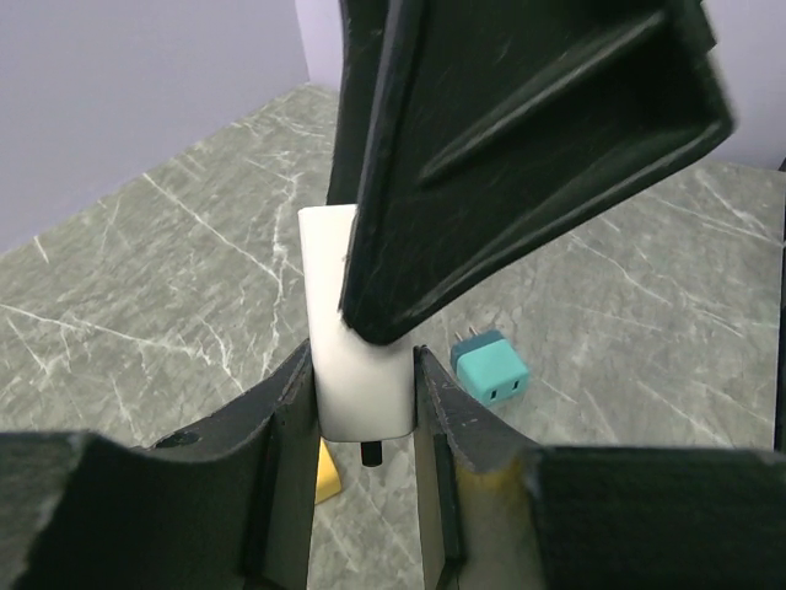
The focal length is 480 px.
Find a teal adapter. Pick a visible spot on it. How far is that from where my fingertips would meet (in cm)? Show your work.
Where the fingertips would meet: pixel (372, 355), depth ≈ 14.9 cm
Teal adapter: pixel (493, 373), depth ≈ 33.3 cm
Forward = object depth − fingertip depth = 33.3 − 14.9 = 18.4 cm
Right of the fingertips ≈ 7.6 cm
Down from the fingertips ≈ 3.4 cm
Distance = √(forward² + right² + down²) = √(18.4² + 7.6² + 3.4²) = 20.2 cm
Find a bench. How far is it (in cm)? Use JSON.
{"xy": [160, 283], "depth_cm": 46.3}
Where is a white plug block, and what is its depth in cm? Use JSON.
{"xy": [364, 396], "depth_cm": 10.0}
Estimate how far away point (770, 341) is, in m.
0.369
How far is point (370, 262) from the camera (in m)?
0.096
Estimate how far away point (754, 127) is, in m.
0.551
